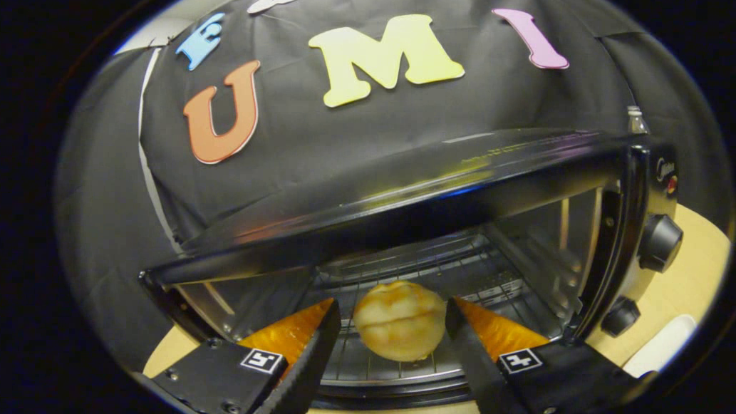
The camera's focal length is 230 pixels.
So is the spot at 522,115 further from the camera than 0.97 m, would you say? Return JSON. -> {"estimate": false}
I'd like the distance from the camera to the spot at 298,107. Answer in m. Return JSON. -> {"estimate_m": 0.424}
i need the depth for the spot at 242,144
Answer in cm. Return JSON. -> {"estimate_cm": 44.0}
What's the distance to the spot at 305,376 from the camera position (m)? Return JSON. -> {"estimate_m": 0.064}
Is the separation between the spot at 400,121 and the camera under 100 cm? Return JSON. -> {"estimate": true}
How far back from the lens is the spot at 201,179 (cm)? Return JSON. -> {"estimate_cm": 45.2}
